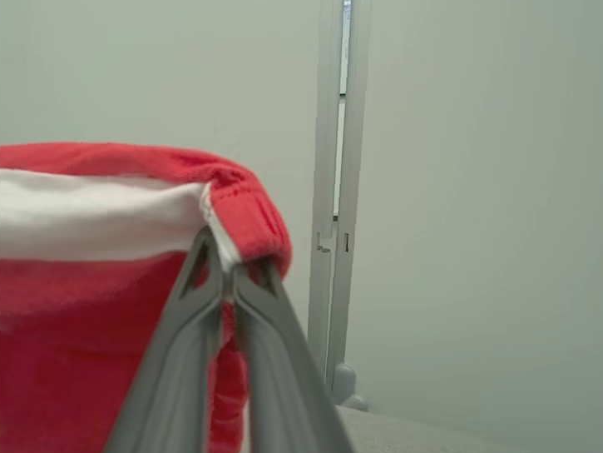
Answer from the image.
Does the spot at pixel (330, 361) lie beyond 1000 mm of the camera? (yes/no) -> no
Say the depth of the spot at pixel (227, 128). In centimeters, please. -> 67.5 cm
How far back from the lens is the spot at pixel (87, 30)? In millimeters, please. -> 669 mm
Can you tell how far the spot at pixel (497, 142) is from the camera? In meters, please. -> 0.607 m
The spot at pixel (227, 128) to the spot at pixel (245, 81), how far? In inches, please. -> 3.2 in
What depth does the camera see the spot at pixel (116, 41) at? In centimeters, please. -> 66.6 cm
